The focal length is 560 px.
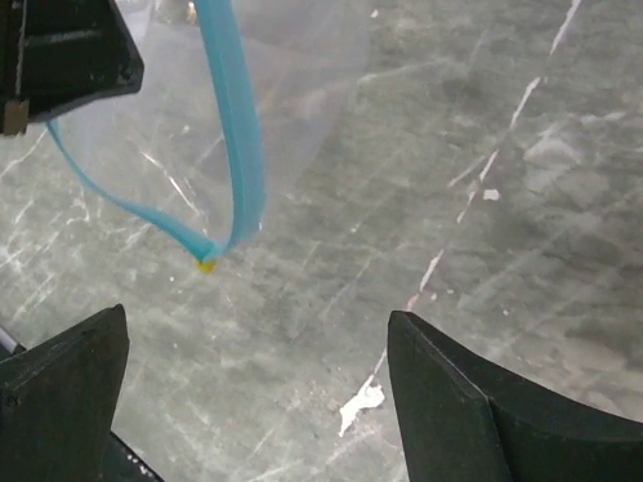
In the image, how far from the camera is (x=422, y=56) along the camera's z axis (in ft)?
1.047

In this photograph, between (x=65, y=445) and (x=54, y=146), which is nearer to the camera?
(x=65, y=445)

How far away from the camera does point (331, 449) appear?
0.315 m

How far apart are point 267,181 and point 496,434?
28.6 cm

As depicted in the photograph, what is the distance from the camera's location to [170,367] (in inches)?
14.39

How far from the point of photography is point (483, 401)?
0.279ft

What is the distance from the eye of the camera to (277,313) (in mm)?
338

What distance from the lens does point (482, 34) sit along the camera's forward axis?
0.307m

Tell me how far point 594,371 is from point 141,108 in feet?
1.080

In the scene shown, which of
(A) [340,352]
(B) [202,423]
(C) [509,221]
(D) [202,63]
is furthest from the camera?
(D) [202,63]

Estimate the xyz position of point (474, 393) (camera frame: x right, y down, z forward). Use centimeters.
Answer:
(2.4, 2.4, 8.9)

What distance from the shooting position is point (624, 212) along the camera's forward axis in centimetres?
27.2

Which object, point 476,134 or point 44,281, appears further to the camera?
point 44,281

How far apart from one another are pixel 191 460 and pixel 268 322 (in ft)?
0.347

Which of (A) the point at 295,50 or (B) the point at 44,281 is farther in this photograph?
(B) the point at 44,281

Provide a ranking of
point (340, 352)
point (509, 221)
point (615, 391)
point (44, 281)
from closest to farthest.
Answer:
point (615, 391), point (509, 221), point (340, 352), point (44, 281)

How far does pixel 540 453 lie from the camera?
0.065 metres

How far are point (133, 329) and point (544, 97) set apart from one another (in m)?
0.292

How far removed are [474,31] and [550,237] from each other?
118mm

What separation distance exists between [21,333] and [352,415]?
0.282 meters

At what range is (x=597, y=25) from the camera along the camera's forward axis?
0.285 m

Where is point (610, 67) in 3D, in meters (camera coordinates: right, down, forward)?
(0.139, -0.084, 0.281)

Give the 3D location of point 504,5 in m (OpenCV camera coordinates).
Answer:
(0.096, -0.124, 0.304)
